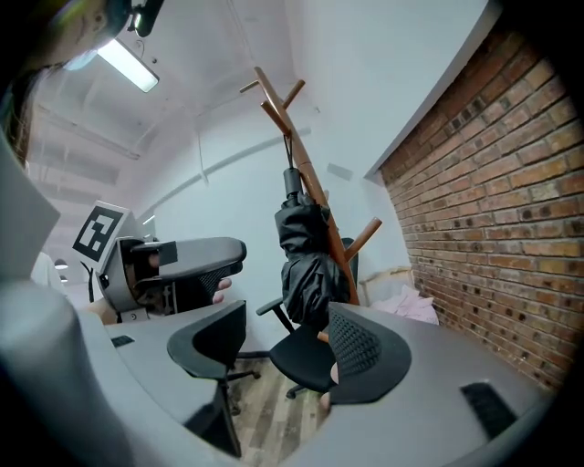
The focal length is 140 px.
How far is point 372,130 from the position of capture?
664 mm

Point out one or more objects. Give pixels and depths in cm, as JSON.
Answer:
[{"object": "rack", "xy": [300, 150], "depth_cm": 25.9}, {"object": "umbrella", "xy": [306, 255], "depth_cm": 18.7}]

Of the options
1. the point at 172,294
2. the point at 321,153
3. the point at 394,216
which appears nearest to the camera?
the point at 172,294

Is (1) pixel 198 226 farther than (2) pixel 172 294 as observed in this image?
Yes

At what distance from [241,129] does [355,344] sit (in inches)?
72.82

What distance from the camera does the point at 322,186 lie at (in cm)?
118.0

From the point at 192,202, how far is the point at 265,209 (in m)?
0.863

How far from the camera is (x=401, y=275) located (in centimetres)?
79.9

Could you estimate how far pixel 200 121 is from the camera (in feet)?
4.449

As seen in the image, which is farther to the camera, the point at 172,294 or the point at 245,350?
the point at 245,350

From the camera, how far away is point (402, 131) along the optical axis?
0.476 meters

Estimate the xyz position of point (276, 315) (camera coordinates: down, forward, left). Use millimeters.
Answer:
(560, 847, 96)

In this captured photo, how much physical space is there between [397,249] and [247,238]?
49.85 inches

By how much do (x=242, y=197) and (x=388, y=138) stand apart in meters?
1.222

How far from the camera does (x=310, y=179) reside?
25.3 cm

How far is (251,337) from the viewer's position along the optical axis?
3.628ft

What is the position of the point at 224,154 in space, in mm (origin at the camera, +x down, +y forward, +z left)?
(-845, 1286, 715)

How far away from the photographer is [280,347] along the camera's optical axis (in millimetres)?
698
